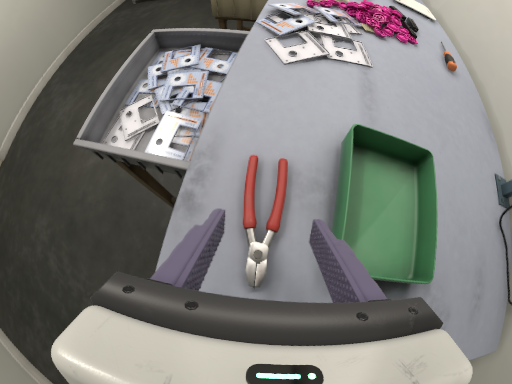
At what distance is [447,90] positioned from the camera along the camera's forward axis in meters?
0.394

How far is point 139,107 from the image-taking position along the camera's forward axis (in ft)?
1.576

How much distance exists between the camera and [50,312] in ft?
2.716

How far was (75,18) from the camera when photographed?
139.3 cm

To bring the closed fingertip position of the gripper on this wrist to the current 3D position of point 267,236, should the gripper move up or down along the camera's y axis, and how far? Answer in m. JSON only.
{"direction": "down", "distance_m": 0.022}

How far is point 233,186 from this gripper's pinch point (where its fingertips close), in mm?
113

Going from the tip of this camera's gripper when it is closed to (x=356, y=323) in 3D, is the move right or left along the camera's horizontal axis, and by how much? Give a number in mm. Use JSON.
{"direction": "right", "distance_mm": 22}

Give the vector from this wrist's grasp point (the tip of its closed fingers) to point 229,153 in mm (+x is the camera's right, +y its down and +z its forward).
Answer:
(-49, -87, 113)

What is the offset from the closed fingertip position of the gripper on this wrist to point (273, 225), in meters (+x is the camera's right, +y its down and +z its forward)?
(0.010, 0.009, 0.066)

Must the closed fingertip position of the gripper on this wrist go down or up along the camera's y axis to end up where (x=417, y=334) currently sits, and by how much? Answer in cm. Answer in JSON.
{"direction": "down", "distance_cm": 1.7}

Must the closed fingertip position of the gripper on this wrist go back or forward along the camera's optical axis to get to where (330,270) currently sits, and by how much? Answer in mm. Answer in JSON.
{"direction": "back", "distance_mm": 71}

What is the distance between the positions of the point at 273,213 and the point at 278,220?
11mm

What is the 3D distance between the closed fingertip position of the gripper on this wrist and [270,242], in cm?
7.0

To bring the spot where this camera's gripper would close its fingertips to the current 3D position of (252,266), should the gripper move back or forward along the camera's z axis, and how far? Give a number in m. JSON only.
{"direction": "forward", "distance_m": 0.052}

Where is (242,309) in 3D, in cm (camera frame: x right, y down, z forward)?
(-0.4, 3.8, 6.7)

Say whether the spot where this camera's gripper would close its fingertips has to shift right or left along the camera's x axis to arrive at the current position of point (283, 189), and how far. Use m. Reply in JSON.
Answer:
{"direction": "right", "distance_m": 0.024}

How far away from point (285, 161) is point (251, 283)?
0.539ft

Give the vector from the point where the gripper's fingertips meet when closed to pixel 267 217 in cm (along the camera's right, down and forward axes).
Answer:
(0.4, 0.1, 8.4)

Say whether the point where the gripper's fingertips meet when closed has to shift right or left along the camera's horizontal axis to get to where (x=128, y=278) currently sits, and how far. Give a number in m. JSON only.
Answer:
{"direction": "left", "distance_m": 0.060}
